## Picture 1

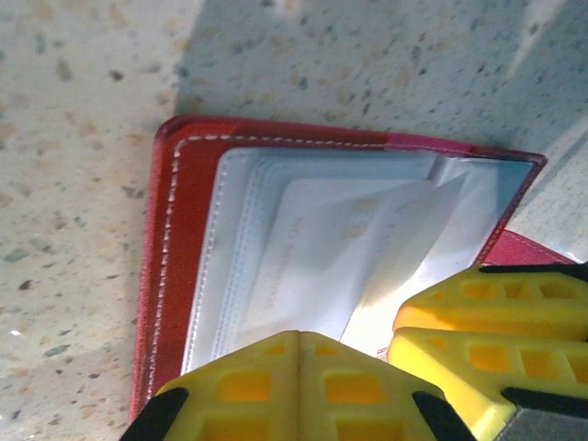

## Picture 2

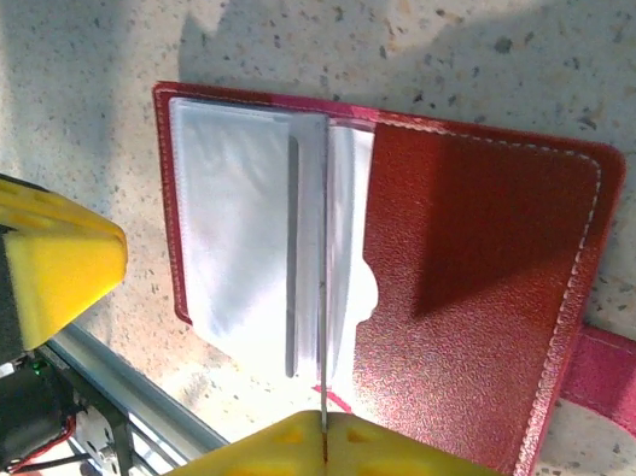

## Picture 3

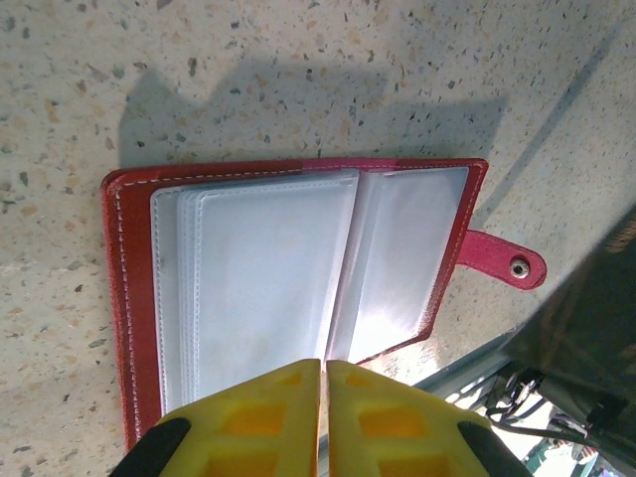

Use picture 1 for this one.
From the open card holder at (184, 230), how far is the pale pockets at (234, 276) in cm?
1.9
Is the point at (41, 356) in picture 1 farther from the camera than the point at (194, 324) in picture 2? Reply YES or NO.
NO
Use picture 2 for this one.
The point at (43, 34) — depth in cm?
24.2
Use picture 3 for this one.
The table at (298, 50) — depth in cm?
11.0
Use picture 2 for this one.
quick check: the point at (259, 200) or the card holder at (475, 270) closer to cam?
card holder at (475, 270)
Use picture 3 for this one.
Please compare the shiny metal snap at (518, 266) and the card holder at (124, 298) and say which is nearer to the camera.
card holder
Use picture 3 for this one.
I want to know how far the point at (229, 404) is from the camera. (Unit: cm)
6.9
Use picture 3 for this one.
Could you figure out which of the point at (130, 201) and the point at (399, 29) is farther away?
point at (399, 29)
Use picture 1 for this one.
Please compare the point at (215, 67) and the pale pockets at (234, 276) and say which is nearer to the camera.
point at (215, 67)
